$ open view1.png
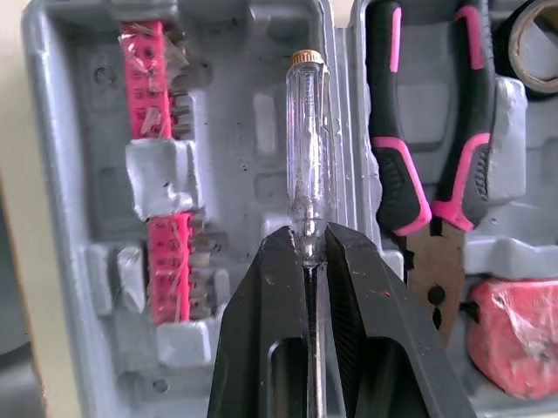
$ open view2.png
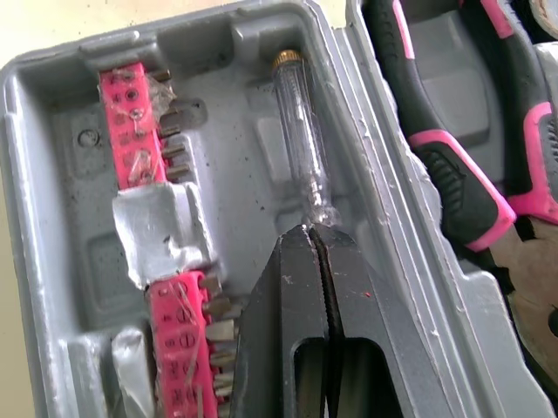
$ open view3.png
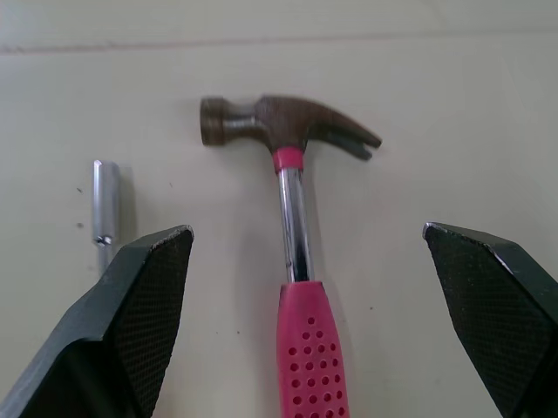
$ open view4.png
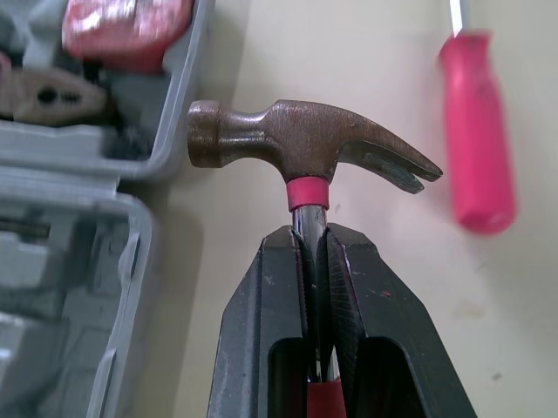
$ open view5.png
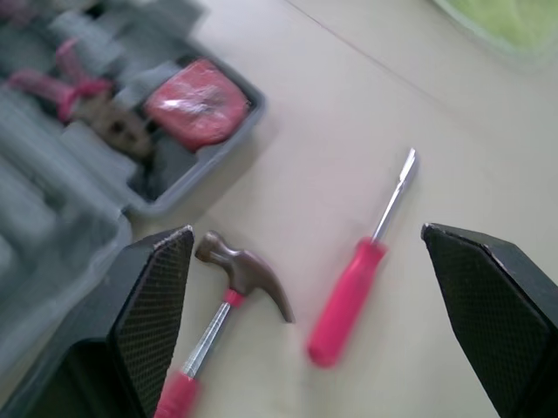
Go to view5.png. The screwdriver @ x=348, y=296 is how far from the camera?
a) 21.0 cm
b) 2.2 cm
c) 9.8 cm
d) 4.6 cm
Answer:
a
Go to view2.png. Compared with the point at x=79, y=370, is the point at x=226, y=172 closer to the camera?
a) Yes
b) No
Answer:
b
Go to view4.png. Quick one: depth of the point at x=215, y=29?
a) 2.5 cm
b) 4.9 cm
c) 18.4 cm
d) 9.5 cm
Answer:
c
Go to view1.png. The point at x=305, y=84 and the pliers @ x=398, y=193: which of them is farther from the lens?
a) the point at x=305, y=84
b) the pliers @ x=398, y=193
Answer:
b
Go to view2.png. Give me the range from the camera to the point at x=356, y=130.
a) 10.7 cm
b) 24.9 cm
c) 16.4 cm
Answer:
a
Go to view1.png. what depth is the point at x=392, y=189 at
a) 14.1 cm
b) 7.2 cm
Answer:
a
